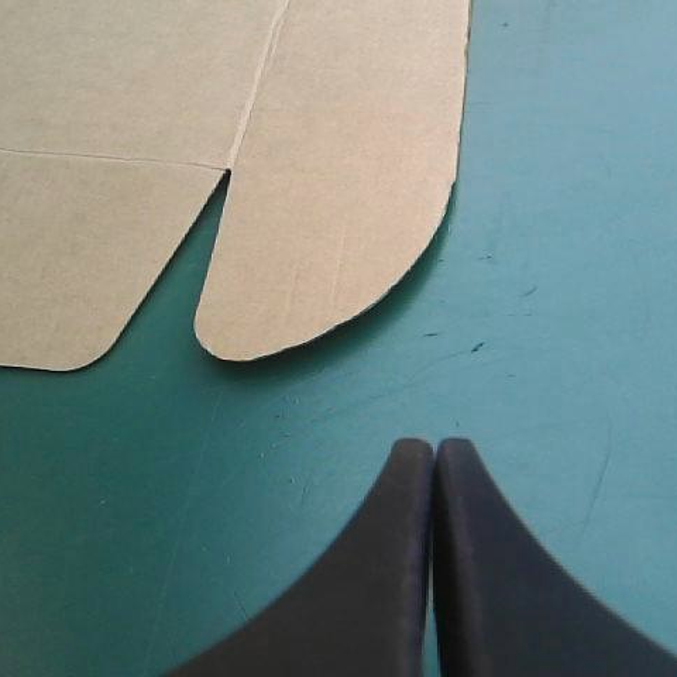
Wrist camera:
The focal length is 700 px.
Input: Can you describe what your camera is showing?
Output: A flat piece of brown cardboard with rounded flaps lies on a scuffed teal-green surface, with the two dark fingers of my gripper at the bottom of the view.
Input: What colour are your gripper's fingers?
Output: They are dark grey, close to black.
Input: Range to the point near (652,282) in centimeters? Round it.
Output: Roughly 26 cm
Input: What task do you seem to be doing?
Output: I seem to be handling or folding a flat piece of cardboard, perhaps to make a box, though one picture isn't enough to be sure.
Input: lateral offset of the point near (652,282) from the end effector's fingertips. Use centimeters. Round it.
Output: 8 cm right
